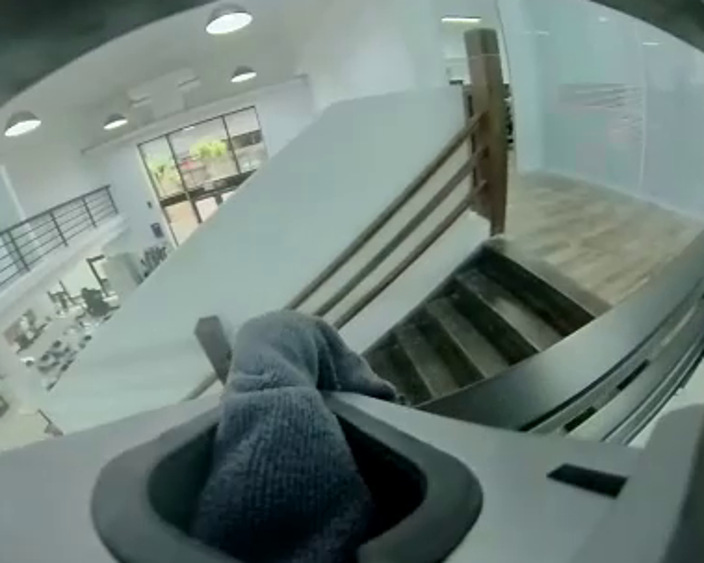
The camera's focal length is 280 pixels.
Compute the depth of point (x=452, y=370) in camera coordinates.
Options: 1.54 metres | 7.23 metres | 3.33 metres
1.54 metres
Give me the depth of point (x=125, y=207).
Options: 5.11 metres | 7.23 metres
5.11 metres
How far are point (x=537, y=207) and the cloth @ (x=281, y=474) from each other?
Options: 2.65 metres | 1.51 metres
2.65 metres
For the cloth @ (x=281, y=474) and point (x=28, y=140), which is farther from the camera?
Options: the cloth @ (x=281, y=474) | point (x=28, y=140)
point (x=28, y=140)
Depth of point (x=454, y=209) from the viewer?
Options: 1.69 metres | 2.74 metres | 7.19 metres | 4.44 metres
1.69 metres
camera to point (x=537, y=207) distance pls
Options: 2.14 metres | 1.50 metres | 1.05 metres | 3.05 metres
2.14 metres
